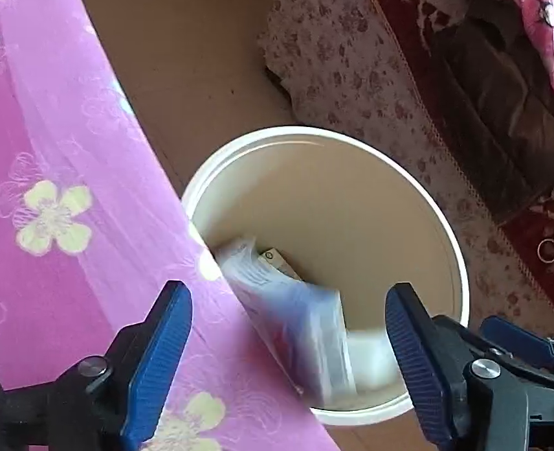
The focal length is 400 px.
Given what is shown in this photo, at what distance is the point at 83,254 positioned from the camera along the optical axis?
6.14 inches

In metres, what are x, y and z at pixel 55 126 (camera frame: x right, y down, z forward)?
(-0.116, -0.050, 0.180)

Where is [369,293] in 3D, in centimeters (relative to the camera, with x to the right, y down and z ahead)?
(11.0, 8.2, 46.7)

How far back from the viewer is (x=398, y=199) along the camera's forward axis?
0.393 metres

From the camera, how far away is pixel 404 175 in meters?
0.379

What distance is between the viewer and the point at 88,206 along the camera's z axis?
0.167m

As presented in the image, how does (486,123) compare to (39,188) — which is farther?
(486,123)

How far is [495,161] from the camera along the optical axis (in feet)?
1.540

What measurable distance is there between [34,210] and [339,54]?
670 mm

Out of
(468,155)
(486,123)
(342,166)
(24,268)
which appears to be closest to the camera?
(24,268)

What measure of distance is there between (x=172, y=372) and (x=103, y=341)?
0.185 feet

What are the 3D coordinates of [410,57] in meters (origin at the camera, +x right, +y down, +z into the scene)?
(0.206, -0.256, 0.550)

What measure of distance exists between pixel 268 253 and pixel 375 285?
14.1 centimetres

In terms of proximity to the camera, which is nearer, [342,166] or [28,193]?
[28,193]

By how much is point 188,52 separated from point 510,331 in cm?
92.9

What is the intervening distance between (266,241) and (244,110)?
47.0 cm

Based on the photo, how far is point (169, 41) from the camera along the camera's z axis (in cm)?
90.9

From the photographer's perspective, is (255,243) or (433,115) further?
(433,115)

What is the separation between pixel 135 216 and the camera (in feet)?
0.571

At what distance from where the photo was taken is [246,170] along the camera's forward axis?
361 mm

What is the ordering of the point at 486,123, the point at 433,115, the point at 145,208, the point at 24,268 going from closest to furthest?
the point at 24,268 < the point at 145,208 < the point at 486,123 < the point at 433,115

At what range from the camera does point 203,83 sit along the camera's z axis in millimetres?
871

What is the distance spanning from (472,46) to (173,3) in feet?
2.929
